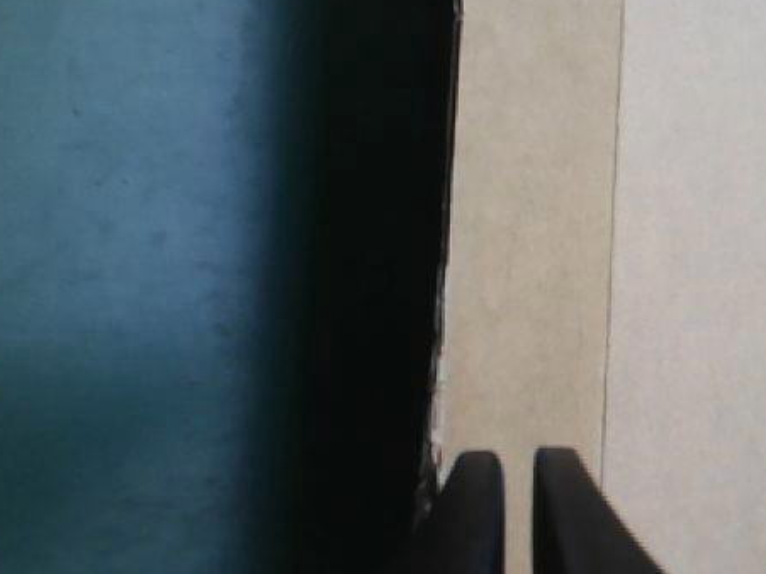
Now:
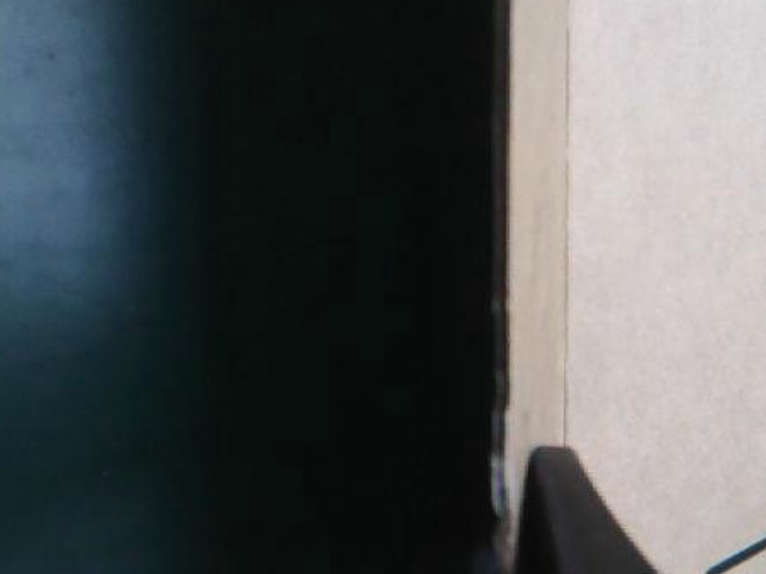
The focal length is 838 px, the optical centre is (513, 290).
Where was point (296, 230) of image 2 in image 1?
[424, 228]
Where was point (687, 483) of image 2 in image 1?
[704, 505]
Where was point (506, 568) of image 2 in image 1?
on the gripper
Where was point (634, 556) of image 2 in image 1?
on the gripper
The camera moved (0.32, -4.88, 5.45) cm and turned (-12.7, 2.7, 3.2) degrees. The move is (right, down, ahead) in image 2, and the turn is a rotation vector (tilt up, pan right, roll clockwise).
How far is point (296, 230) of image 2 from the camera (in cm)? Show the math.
Same point in image 1: (424, 228)
Lens distortion: small
Without the rotation = (424, 228) rotated by (12.7, -2.7, -3.2) degrees = (370, 41)
Shift in y = 41 - 230 = -189 px
Pixels from centre = 41 - 290 = -249 px
Depth = (focal length · move down - pixels from centre · move ahead) / shift = (838 · (-4.88) - (-249) · 5.45) / (-189) = (-4089.44 - (-1357.05)) / (-189) = -2732.39 / (-189) = 14.5 cm
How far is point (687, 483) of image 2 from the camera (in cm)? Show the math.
Same point in image 1: (704, 505)
Lens distortion: small
Without the rotation = (704, 505) rotated by (12.7, -2.7, -3.2) degrees = (664, 304)
Shift in y = 304 - 483 = -179 px
Pixels from centre = 304 - 290 = 14 px
Depth = (focal length · move down - pixels from centre · move ahead) / shift = (838 · (-4.88) - 14 · 5.45) / (-179) = (-4089.44 - 76.3) / (-179) = -4165.74 / (-179) = 23.3 cm
